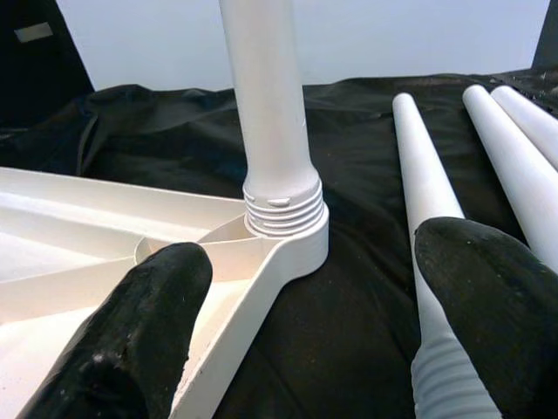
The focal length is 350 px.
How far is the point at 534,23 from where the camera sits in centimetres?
47.7

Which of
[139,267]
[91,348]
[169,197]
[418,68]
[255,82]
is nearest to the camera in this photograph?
[91,348]

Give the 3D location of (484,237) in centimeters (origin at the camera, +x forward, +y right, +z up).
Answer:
(7.8, 4.6, -0.7)

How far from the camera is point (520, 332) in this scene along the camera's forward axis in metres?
0.065

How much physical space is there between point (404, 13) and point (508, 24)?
5.50 inches

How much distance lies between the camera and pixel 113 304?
68mm

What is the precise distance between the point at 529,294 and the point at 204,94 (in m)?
0.583

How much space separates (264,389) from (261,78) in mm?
156

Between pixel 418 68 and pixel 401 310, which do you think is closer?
pixel 401 310

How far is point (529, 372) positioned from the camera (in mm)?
63

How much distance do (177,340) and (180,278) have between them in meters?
0.013

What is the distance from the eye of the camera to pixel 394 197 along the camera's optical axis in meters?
0.293

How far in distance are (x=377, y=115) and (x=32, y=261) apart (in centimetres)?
38.8

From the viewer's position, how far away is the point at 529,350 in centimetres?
6.3

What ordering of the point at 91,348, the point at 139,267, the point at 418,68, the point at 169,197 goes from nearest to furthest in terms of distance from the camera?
the point at 91,348 < the point at 139,267 < the point at 169,197 < the point at 418,68

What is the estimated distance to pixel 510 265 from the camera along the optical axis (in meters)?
0.069

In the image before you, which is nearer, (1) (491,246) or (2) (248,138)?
(1) (491,246)

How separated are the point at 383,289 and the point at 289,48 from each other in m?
0.153

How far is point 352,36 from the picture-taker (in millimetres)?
520

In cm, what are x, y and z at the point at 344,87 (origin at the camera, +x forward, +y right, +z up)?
(52.9, 9.9, 17.8)

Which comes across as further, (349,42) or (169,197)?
(349,42)

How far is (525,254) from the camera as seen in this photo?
0.236 feet

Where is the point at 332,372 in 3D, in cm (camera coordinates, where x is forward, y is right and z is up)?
(18.0, 2.7, -8.5)
